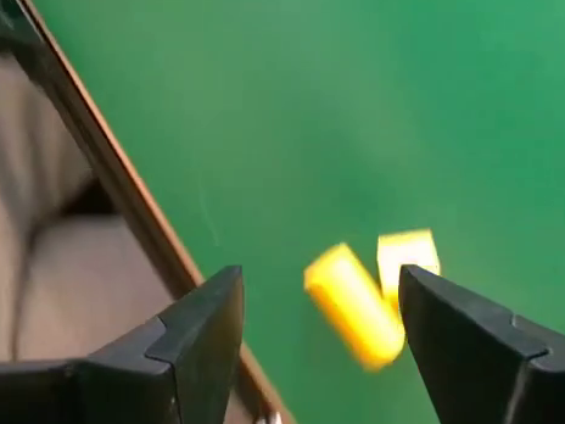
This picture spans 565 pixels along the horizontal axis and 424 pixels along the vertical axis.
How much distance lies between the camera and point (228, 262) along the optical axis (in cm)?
26.5

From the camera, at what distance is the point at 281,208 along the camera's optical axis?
0.830 ft

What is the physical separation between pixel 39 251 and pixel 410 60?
0.368 metres

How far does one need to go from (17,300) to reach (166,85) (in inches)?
10.83

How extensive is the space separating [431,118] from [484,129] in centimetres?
3.0

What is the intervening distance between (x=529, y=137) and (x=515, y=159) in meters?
0.014

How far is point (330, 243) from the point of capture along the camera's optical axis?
0.250 m

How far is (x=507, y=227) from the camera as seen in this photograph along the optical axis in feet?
0.754

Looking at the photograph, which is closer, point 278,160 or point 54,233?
point 278,160

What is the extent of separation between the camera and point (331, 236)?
0.250 meters

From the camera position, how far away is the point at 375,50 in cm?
22.9

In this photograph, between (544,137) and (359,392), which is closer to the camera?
(544,137)

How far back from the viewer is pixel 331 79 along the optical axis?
236mm

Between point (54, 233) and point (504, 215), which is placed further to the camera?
point (54, 233)

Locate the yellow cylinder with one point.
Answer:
(352, 305)

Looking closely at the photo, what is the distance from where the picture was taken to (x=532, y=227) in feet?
0.746

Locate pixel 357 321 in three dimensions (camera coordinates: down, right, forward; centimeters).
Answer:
(6.3, 4.3, 22.9)

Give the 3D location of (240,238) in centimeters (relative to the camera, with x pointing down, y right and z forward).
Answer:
(1.7, -2.7, 26.1)
